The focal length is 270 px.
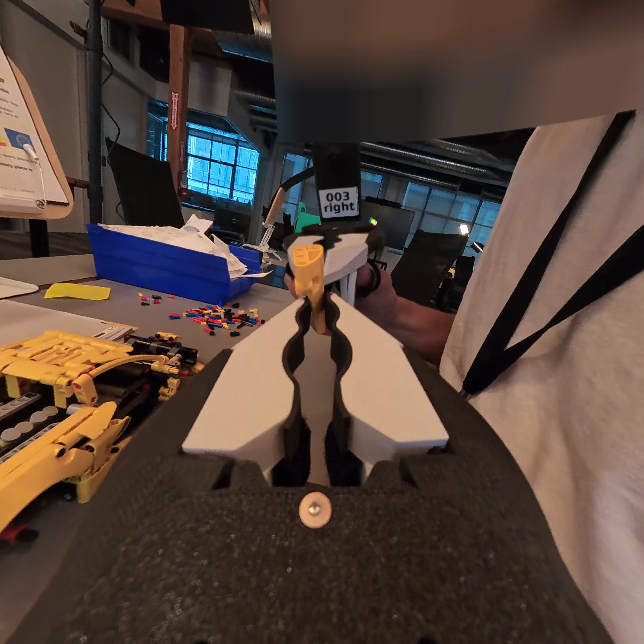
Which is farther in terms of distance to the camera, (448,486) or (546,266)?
(546,266)

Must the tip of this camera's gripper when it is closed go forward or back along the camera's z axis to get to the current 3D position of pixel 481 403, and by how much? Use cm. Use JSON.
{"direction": "forward", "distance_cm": 8.9}

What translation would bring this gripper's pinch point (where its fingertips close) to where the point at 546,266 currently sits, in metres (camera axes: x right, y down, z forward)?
(0.179, -0.030, 0.063)

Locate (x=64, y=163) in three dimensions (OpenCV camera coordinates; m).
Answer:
(-3.489, -2.141, 3.657)

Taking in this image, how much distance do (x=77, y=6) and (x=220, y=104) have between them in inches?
72.68

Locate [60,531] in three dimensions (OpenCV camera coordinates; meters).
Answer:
(-0.148, 0.119, 0.153)

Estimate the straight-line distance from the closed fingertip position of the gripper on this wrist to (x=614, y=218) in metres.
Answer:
0.198

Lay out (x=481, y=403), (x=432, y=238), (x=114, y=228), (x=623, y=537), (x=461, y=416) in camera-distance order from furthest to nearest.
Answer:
(x=432, y=238), (x=114, y=228), (x=481, y=403), (x=623, y=537), (x=461, y=416)

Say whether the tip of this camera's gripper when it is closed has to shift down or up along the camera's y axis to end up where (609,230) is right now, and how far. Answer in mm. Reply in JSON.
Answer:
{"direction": "up", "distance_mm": 45}

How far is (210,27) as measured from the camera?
0.679 metres

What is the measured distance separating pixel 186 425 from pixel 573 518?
0.204 m

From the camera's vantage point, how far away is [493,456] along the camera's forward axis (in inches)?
2.46

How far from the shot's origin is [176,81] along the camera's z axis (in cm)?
355.1

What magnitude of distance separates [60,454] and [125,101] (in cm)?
640.8

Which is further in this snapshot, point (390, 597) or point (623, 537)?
point (623, 537)

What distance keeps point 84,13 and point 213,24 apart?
5.017 meters

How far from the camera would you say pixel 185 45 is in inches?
133.80

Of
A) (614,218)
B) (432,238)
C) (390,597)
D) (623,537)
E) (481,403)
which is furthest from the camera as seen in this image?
(432,238)

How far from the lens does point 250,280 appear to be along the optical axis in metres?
0.644

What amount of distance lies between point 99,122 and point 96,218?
221 mm

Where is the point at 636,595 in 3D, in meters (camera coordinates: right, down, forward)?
(0.138, 0.120, 0.119)

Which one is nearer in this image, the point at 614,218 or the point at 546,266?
the point at 614,218

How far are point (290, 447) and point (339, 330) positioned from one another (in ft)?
0.152

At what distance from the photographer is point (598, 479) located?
141 mm

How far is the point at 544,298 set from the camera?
8.36 inches

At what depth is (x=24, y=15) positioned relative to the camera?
294.4cm

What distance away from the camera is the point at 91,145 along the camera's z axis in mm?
646
